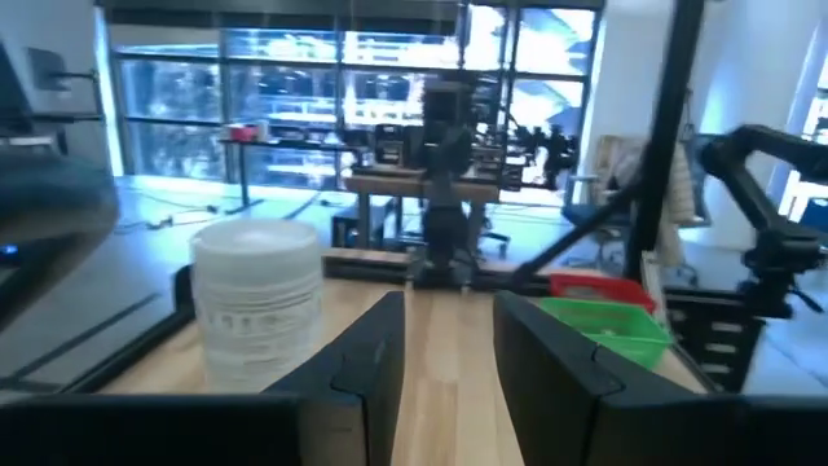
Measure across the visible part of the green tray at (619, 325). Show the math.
Actual size ≈ 14.7 cm
Opposite edges: (569, 299), (665, 348)
Size in pixels = √((665 − 569)² + (348 − 299)²) = 108 px
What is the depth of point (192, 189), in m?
5.102
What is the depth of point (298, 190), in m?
4.865
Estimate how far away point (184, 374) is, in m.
0.511
